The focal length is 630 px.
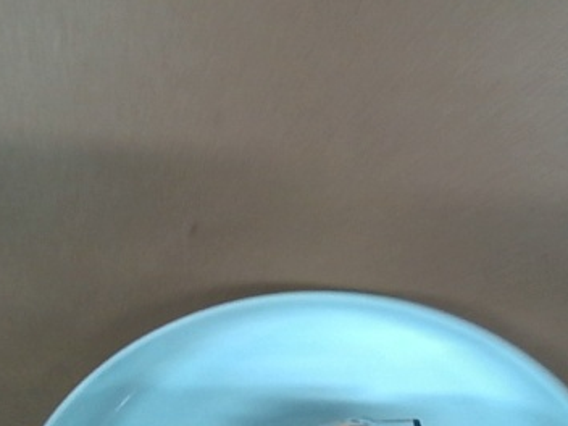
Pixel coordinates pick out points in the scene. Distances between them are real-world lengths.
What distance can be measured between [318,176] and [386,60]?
0.037 meters

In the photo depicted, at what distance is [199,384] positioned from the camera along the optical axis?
0.188 meters

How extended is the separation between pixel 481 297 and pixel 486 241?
0.017 metres

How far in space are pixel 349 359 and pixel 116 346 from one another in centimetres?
7.0

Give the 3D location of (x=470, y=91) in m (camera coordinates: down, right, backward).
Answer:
(-0.034, 0.052, -0.172)

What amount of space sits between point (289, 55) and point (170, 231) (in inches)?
2.38

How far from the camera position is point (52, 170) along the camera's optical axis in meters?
0.184

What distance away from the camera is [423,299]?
18.0cm

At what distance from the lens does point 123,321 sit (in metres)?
0.189

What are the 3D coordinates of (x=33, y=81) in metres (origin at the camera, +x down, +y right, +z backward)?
(-0.037, -0.070, -0.182)

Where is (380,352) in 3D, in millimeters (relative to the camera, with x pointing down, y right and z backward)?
(41, 28, -181)

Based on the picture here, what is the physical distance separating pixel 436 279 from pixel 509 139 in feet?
0.147

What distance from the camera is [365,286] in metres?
0.182

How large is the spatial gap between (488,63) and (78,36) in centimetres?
11.3

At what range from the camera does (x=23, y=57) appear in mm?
181

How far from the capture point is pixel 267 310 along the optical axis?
17.7 cm

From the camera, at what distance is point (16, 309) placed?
19.1 centimetres

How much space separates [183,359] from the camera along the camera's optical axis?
0.606 ft
